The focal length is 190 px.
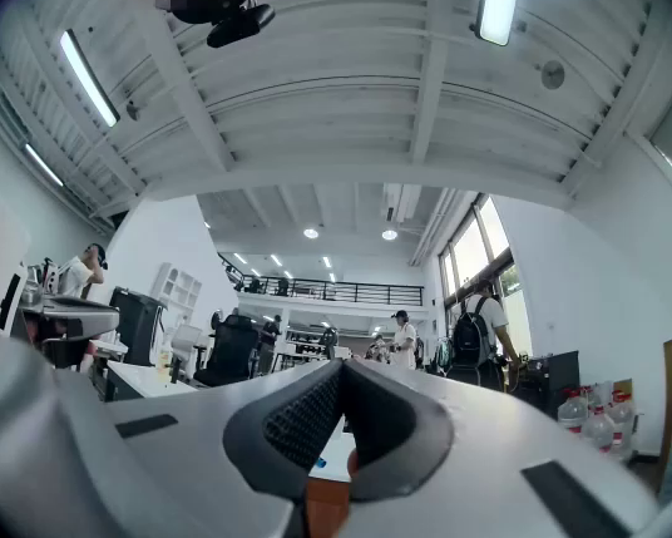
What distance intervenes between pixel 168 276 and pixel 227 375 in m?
2.69

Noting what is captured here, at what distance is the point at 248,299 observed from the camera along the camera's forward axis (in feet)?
22.89

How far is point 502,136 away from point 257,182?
7.840 ft

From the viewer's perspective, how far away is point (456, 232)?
4981 millimetres

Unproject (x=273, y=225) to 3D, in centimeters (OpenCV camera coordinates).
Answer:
(-265.3, -186.3, 778.3)

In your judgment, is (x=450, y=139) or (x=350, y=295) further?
(x=350, y=295)

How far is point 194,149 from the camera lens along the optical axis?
1639 mm

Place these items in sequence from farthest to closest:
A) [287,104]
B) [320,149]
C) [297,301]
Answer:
[297,301]
[320,149]
[287,104]

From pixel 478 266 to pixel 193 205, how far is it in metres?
6.75

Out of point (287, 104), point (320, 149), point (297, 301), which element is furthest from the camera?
point (297, 301)

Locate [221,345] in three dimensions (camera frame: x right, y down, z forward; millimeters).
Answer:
(-1337, 888, 1945)

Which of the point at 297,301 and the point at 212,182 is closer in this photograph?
the point at 212,182

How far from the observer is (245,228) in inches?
311.17

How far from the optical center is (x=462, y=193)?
4.00 metres

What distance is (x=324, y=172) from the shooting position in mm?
1602

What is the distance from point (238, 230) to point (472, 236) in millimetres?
8740

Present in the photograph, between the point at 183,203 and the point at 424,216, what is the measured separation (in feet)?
21.93

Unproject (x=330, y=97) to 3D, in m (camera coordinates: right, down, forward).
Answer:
(-0.058, -1.343, 1.177)

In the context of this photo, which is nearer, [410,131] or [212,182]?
[410,131]

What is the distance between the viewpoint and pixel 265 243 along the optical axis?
7.54 meters

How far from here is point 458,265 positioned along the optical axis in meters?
4.94

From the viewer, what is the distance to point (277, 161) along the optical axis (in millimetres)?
1665

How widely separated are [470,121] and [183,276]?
201.41 inches
